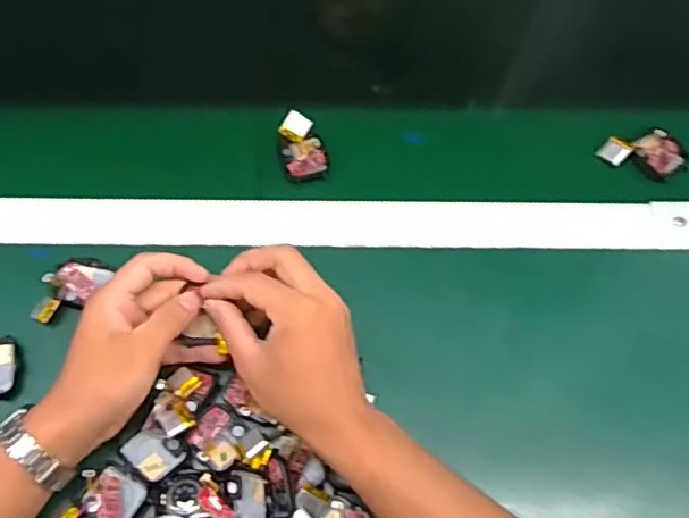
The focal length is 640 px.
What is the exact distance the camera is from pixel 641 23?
0.78m

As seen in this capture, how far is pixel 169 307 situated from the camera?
41.2 cm

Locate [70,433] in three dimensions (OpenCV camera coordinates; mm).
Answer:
(-168, 107, 373)

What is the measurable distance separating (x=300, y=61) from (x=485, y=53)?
354 mm

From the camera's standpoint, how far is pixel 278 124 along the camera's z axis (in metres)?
0.53

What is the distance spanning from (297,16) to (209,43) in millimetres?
181

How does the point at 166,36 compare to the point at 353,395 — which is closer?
the point at 353,395

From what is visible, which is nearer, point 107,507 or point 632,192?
point 107,507

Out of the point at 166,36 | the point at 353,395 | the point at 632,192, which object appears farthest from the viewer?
the point at 166,36

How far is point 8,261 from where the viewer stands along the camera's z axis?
0.46 metres

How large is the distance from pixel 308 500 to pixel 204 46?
1.01 m

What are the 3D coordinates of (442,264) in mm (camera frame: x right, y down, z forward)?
(74, 5, 499)

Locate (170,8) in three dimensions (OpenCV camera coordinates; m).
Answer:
(-0.312, -0.445, 1.158)

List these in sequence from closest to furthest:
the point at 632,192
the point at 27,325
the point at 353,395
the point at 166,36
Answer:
the point at 353,395, the point at 27,325, the point at 632,192, the point at 166,36

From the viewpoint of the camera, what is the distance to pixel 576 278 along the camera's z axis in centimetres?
50.2

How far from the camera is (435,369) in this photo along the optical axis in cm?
48.8

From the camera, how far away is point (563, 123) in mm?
576

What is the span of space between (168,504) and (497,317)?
10.72 inches

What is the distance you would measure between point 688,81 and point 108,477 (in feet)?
2.40

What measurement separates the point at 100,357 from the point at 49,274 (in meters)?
0.12

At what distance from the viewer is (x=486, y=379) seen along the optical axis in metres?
0.48

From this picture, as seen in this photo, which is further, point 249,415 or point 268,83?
point 268,83

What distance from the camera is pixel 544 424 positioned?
47.1cm
